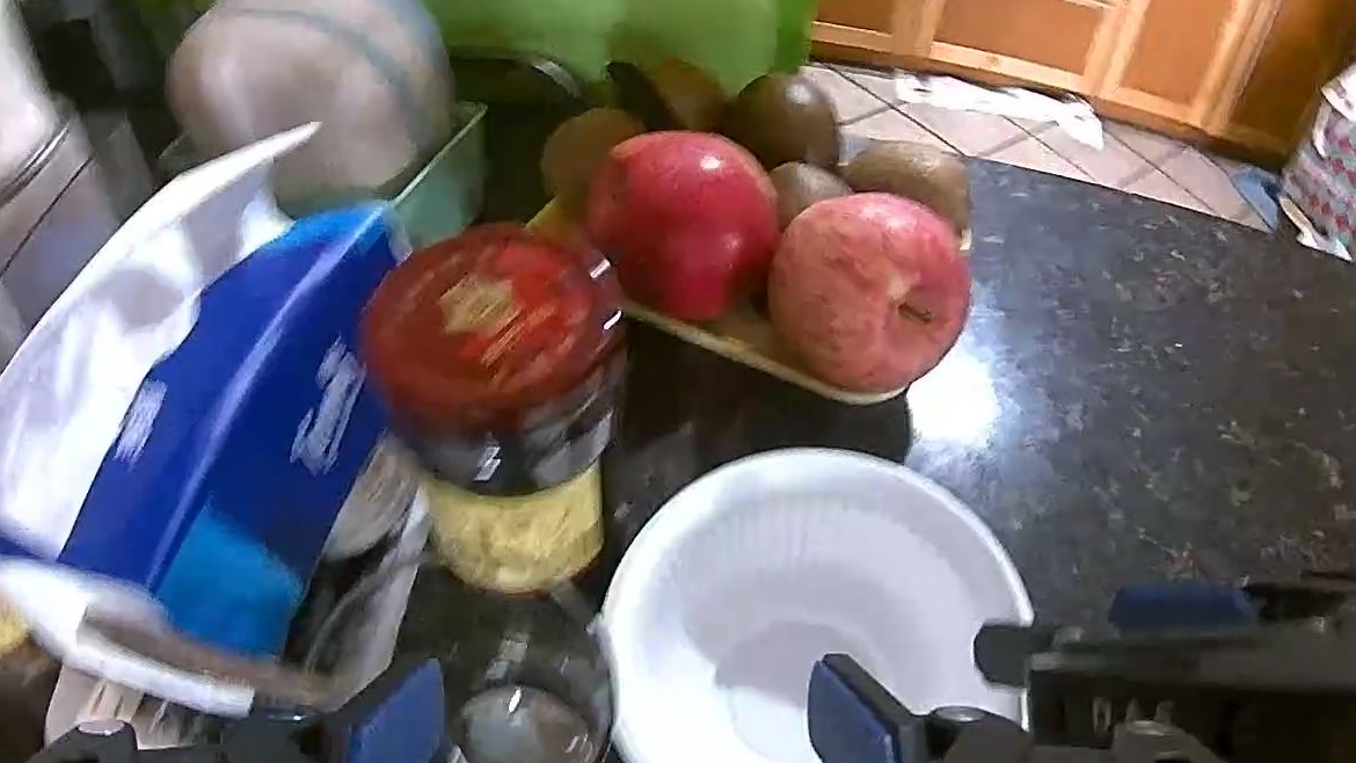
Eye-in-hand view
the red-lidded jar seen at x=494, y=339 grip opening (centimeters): 5.5
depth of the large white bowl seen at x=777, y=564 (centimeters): 26.4
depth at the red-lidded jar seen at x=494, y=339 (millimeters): 196
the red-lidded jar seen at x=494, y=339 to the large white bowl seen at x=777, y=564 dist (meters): 0.118
